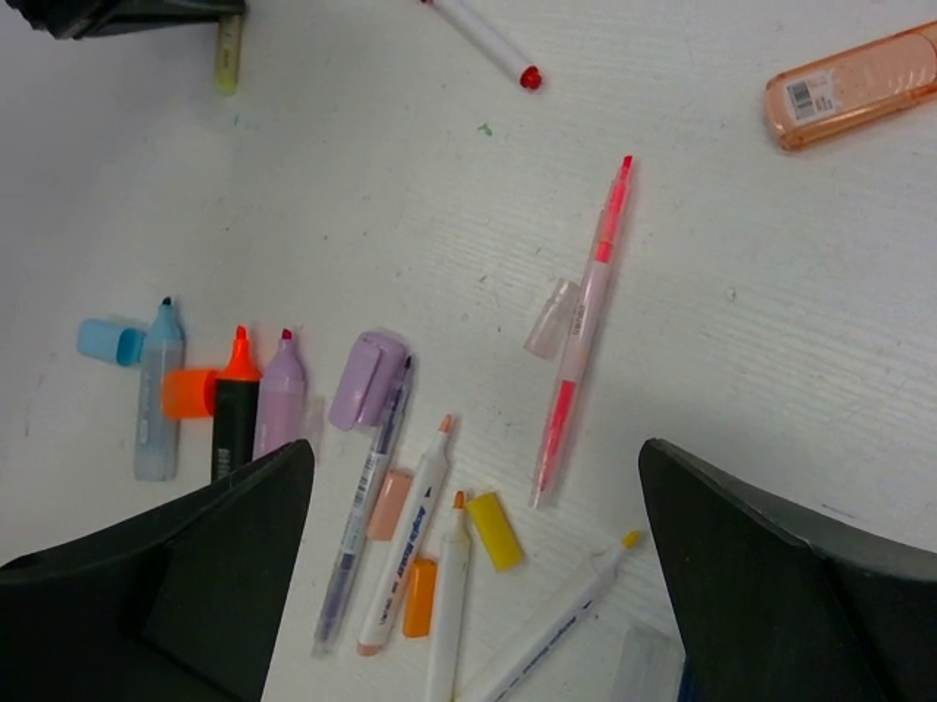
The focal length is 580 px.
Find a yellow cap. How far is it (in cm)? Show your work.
Pixel: (497, 530)
Edge pixels: (479, 494), (512, 567)
Size in the image = √((512 - 479)² + (567 - 494)²) = 80 px
Actual size ≈ 3.1 cm
Distance = focal length × actual size / size in the image = 580 × 3.1 / 80 = 22.5 cm
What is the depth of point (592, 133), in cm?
24.0
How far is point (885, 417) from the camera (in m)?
0.190
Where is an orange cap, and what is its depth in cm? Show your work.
Pixel: (419, 598)
Edge pixels: (414, 637), (424, 557)
Size in the image = √((424 - 414)² + (637 - 557)²) = 81 px
Actual size ≈ 3.3 cm
Distance = focal length × actual size / size in the image = 580 × 3.3 / 81 = 23.6 cm
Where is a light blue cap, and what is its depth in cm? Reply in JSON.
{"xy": [110, 342], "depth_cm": 32.7}
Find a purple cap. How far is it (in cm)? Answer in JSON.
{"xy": [366, 379], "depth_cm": 25.3}
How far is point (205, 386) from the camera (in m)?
0.298
